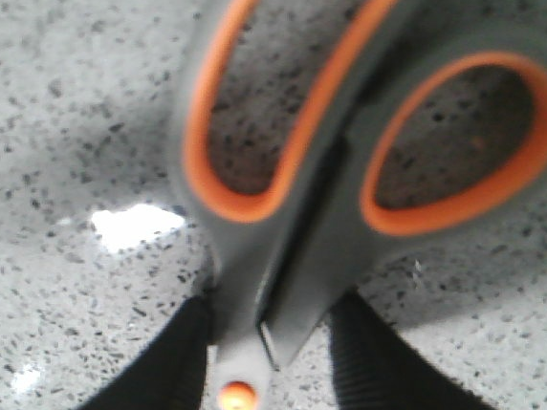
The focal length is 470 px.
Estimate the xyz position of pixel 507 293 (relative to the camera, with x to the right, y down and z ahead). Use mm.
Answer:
(59, 23, 120)

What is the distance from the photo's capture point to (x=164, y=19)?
0.10m

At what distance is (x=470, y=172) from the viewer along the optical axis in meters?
0.11

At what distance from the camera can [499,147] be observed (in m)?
0.10

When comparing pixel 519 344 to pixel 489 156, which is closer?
pixel 489 156

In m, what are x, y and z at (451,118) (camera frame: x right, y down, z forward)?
(0.039, -0.019, 0.103)

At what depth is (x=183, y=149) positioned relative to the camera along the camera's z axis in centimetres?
10.2

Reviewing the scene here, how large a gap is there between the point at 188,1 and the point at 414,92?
0.164ft

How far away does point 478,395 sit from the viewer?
13.3 cm

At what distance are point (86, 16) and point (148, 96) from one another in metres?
0.02

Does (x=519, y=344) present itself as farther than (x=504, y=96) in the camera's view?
Yes

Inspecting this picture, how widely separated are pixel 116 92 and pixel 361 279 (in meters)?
0.07

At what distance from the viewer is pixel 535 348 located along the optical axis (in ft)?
0.41

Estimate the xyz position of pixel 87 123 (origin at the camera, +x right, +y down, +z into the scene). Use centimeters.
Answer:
(-4.3, -1.9, 10.9)

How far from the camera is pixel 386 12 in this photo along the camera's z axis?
0.287ft

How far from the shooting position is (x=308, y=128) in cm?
9.7

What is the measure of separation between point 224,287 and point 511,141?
0.07 m

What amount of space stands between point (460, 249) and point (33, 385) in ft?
0.42

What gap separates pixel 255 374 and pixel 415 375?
59 mm

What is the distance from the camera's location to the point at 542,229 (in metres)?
0.11

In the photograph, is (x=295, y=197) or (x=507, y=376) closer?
(x=295, y=197)
